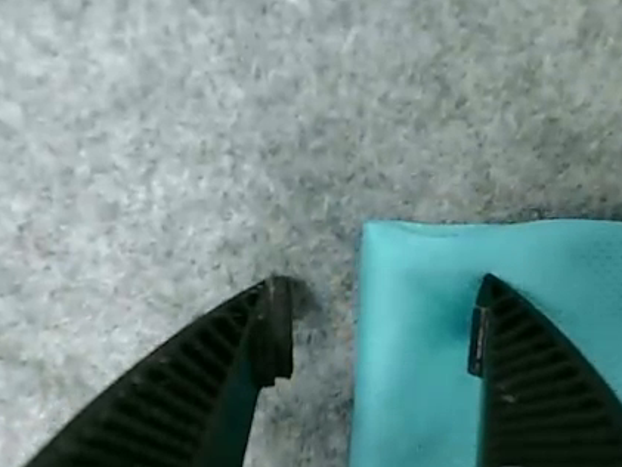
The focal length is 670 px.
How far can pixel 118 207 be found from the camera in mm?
115

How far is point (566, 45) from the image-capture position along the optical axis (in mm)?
109

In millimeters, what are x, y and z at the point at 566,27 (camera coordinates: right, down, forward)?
(42, -34, 108)

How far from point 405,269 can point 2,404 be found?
0.258ft

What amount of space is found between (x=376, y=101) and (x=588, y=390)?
0.054 metres

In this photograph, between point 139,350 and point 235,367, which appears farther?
point 139,350

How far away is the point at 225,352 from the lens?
0.350 feet

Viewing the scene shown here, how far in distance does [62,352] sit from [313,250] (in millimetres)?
50

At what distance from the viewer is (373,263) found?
11.9 cm

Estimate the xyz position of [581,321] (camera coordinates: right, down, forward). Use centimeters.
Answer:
(4.9, 1.6, 12.2)

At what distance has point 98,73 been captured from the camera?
4.20 inches

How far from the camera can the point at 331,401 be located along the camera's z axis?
0.433ft

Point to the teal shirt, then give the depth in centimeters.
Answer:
(600, 345), 12.4 centimeters

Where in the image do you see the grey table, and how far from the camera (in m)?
(157,64), 0.107 m

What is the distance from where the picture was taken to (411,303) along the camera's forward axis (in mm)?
119

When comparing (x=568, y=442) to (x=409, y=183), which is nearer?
(x=568, y=442)

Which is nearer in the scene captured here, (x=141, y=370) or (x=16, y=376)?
(x=141, y=370)

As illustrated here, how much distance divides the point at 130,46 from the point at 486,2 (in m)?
0.057

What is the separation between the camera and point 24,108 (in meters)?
0.109
